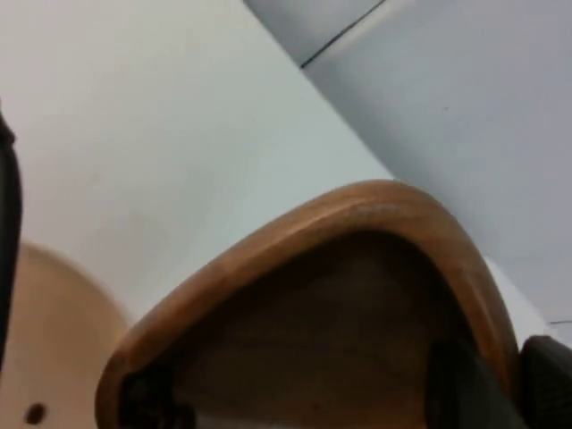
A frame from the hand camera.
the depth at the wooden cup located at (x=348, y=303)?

120 mm

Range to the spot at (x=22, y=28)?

387 mm

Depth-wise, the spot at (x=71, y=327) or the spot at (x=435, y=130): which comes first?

the spot at (x=71, y=327)

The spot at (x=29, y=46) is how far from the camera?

386 mm

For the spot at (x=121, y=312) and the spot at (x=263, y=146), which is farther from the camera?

the spot at (x=263, y=146)

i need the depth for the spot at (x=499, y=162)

521 mm

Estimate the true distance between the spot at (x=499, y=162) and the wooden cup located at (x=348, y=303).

451 mm

